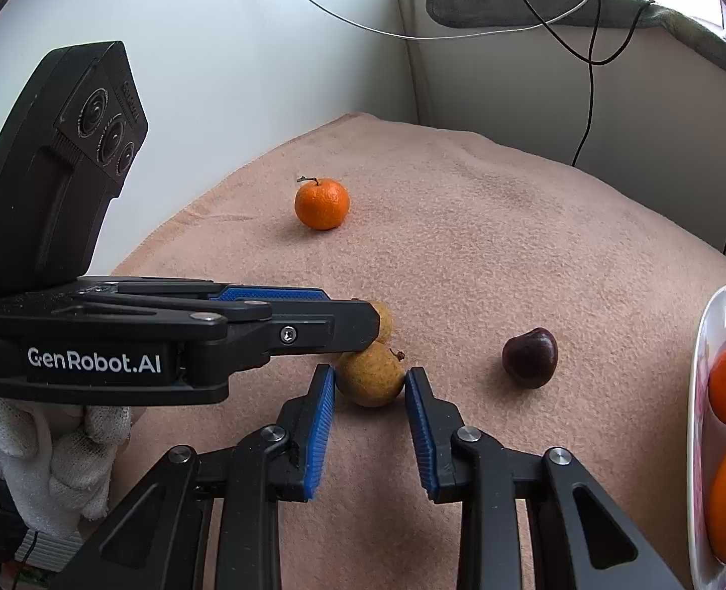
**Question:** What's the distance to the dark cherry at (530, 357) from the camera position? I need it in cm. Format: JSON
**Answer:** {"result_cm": 10.5}

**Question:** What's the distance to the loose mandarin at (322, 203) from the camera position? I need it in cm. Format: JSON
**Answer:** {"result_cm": 19.1}

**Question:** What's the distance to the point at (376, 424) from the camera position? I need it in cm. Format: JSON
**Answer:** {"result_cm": 11.6}

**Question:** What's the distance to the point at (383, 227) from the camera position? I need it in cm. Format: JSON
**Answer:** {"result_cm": 19.4}

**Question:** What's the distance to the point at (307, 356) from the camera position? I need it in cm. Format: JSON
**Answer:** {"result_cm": 14.4}

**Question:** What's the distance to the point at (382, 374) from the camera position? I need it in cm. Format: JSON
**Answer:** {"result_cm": 11.2}

